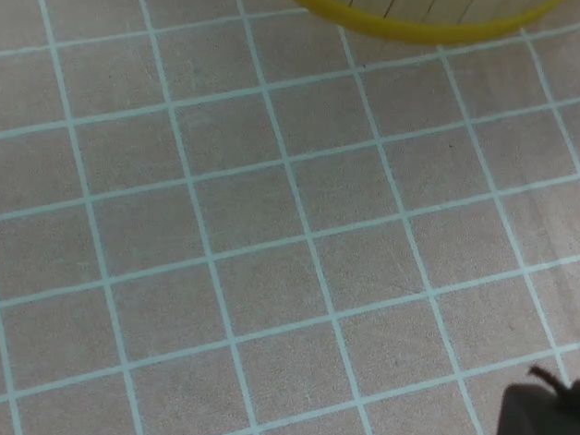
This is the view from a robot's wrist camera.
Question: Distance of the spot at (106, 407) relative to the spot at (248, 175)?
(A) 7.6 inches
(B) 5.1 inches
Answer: B

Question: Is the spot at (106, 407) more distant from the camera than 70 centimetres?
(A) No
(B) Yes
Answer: A

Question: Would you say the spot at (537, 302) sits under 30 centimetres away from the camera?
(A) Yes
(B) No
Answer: B

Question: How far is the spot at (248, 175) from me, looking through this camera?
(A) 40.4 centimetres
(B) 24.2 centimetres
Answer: A

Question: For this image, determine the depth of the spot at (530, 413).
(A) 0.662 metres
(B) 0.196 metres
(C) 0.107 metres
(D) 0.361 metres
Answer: C

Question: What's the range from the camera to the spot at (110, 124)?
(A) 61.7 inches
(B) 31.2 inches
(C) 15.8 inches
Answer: C

